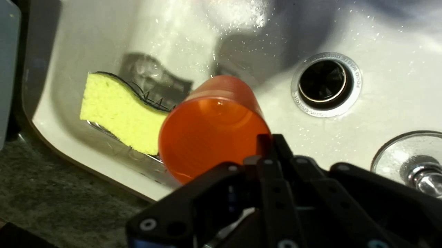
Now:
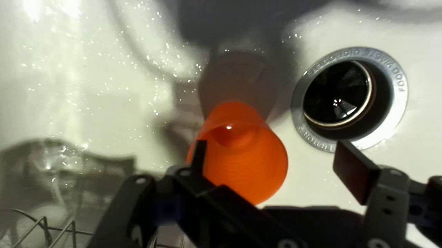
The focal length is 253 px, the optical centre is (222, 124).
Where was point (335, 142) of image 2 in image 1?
[312, 108]
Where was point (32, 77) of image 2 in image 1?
[155, 17]
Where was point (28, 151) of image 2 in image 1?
[137, 59]
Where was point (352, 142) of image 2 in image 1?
[322, 110]
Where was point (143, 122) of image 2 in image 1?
[205, 62]
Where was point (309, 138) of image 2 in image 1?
[297, 101]
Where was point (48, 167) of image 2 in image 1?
[142, 72]
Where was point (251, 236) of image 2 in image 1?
on the gripper
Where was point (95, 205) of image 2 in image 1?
[160, 104]
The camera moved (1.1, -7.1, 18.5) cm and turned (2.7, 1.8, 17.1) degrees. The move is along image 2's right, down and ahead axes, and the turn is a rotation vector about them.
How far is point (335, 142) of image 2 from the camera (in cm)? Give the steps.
In image 1: (312, 108)
Lens distortion: small
With the camera's turn undone = (312, 108) rotated by (-2.7, -1.8, -17.1) degrees = (296, 96)
Parallax in y = 96 - 142 = -46 px
Pixels from centre = 96 - 124 = -28 px
Depth = (focal length · move down - pixels from centre · move ahead) / parallax = (253 · (-7.1) - (-28) · 18.5) / (-46) = (-1796.3 - (-518)) / (-46) = -1278.3 / (-46) = 27.8 cm
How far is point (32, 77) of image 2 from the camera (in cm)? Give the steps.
In image 1: (155, 17)
Lens distortion: small
With the camera's turn undone = (155, 17) rotated by (-2.7, -1.8, -17.1) degrees = (121, 55)
Parallax in x = 121 - 32 = 89 px
Pixels from centre = 121 - 222 = -101 px
Depth = (focal length · move right - pixels from centre · move ahead) / parallax = (253 · 1.1 - (-101) · 18.5) / 89 = (278.3 - (-1868.5)) / 89 = 2146.8 / 89 = 24.1 cm
